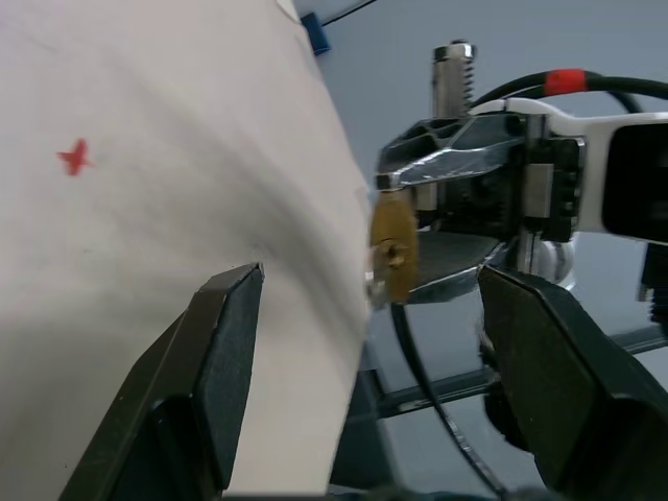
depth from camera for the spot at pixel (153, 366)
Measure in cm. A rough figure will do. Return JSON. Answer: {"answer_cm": 7}
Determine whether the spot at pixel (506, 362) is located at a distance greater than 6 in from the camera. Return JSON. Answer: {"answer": false}
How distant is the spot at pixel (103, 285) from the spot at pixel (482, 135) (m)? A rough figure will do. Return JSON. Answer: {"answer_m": 0.12}
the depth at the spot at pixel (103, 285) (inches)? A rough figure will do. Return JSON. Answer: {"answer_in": 5}
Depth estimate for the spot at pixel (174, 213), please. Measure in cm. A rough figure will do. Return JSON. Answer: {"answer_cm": 17}
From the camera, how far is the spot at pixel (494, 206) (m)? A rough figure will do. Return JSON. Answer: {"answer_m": 0.15}
